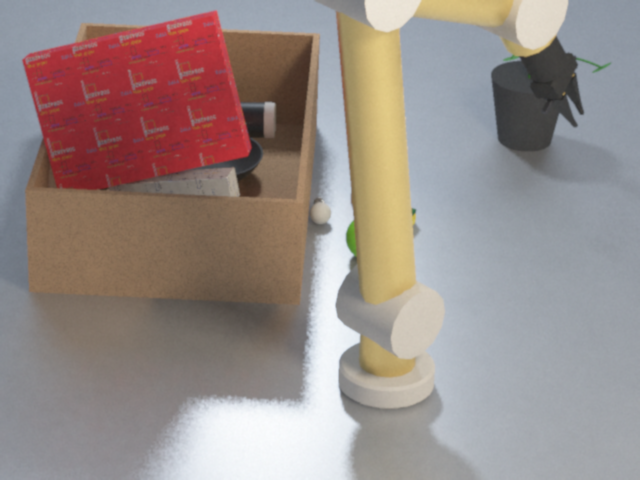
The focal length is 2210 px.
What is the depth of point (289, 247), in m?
3.208
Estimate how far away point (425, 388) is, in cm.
303.0
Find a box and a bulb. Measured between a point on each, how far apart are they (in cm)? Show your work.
Box: pixel (138, 103), depth ≈ 326.9 cm
Bulb: pixel (320, 211), depth ≈ 345.1 cm
Difference in the image plane ≈ 31.2 cm
Depth difference = 345.1 - 326.9 = 18.2 cm
Total distance = sqrt(difference in the image plane^2 + depth difference^2) = sqrt(31.2^2 + 18.2^2) = 36.1 cm
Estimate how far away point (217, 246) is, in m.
3.212
